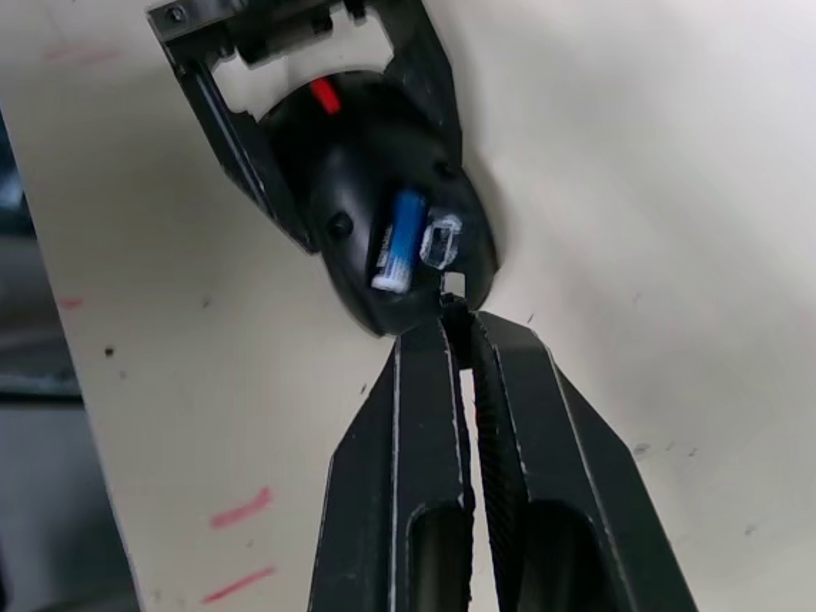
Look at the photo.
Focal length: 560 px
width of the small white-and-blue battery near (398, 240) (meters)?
Around 0.011 meters, I'd say.
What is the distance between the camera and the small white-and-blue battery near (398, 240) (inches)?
The small white-and-blue battery near (398, 240) sits about 7.1 inches away.
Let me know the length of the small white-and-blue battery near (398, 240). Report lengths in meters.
Best guess, 0.034 meters.
